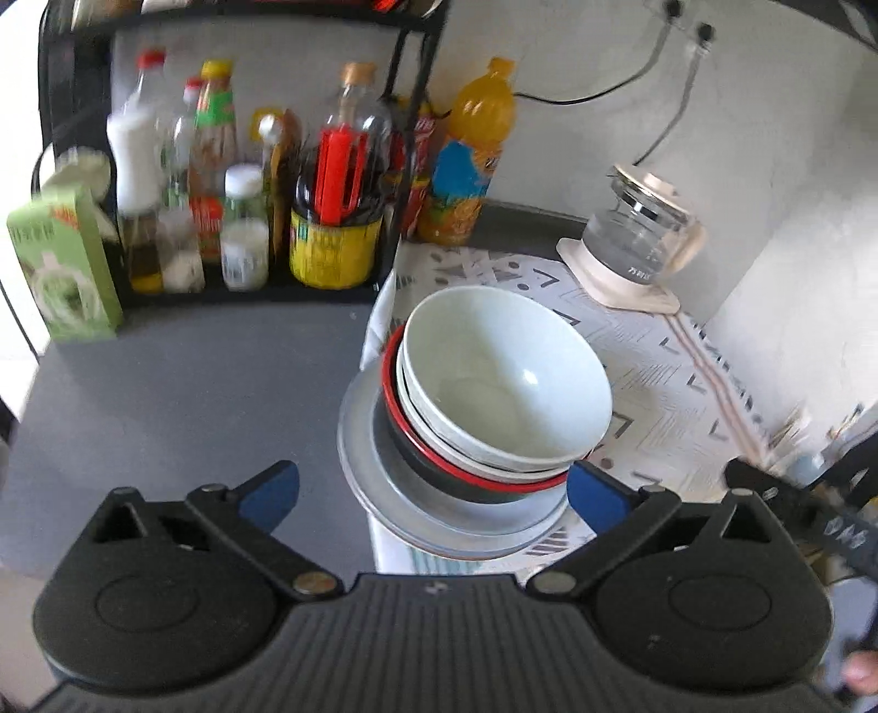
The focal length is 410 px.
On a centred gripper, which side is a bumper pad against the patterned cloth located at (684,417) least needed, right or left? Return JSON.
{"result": "left"}
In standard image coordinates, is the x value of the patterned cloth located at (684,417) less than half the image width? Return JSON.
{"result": "no"}
